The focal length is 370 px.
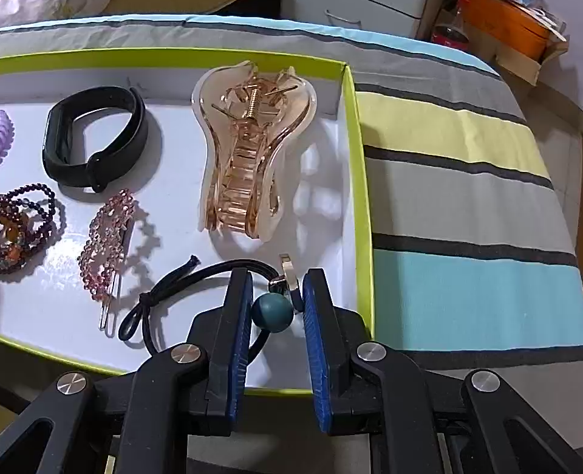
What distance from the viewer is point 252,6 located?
847mm

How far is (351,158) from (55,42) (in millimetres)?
247

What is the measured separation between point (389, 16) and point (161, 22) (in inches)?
27.76

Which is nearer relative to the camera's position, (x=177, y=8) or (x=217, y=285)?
(x=217, y=285)

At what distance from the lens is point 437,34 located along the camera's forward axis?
0.803 m

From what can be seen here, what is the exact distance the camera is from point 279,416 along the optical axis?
122mm

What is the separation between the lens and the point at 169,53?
0.549 feet

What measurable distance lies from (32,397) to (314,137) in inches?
6.98

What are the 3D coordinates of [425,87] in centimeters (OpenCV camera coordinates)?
(8.8, -9.4, 21.7)

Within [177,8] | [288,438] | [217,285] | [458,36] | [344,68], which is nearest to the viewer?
[288,438]

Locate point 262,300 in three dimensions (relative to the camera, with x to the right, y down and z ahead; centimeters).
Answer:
(-0.9, 2.0, 11.6)

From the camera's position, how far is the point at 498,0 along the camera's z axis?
73.5 centimetres

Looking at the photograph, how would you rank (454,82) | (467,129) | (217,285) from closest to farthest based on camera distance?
1. (217,285)
2. (467,129)
3. (454,82)

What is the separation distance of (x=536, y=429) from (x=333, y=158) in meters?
0.149

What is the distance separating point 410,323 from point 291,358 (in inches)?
1.96

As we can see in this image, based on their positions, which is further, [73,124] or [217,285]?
[73,124]

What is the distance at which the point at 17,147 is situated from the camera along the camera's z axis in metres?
0.164

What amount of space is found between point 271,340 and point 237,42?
0.192 meters

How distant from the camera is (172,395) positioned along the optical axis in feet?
0.221

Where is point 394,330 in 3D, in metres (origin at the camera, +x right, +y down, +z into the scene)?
(0.040, 0.038, 0.141)

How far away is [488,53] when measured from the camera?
821 mm

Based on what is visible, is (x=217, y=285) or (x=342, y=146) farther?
(x=342, y=146)

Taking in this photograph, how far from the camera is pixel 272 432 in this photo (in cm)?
11.9
